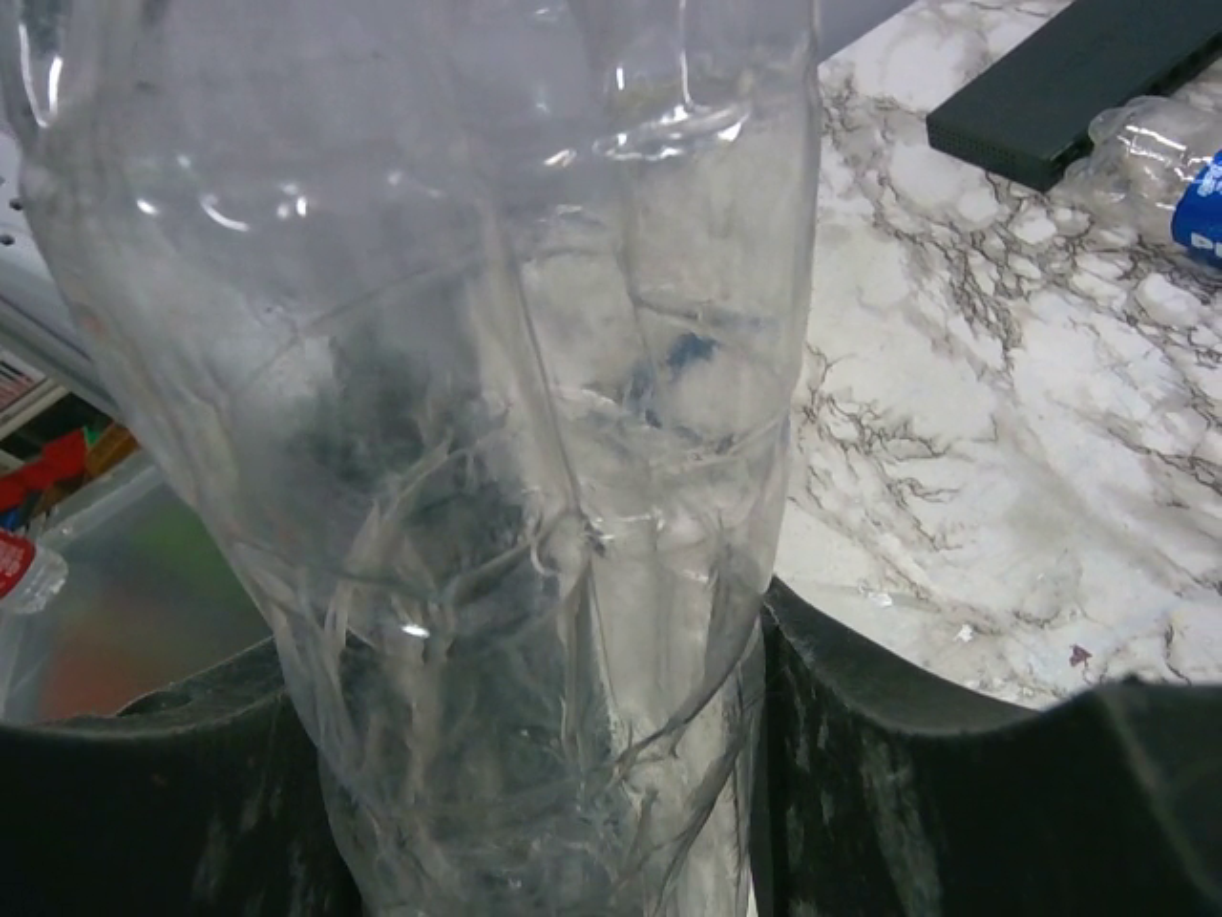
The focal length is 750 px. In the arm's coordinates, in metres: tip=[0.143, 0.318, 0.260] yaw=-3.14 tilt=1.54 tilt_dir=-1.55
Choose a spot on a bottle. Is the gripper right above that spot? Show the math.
Bottle: pixel (1152, 172)
Where the gripper would land: (833, 827)
Offset right in the picture ≈ 0.229 m
Offset up in the picture ≈ 0.284 m
Picture right, in the arm's axes = (cos(yaw), sin(yaw)) = (cos(-3.14), sin(-3.14)) = (-1.000, -0.002)
Picture up, in the arm's axes = (-sin(yaw), cos(yaw)) = (0.002, -1.000)
Move = offset right * picture right + offset up * picture up = 0.229 * (-1.000, -0.002) + 0.284 * (0.002, -1.000) = (-0.228, -0.284) m
New position = tip + move = (0.143, 0.318) + (-0.228, -0.284) = (-0.085, 0.034) m
Length of the move = sqrt((-0.228)^2 + (-0.284)^2) = 0.364 m
Lined up (within 0.02 m)? 0.364 >= 0.02, so no
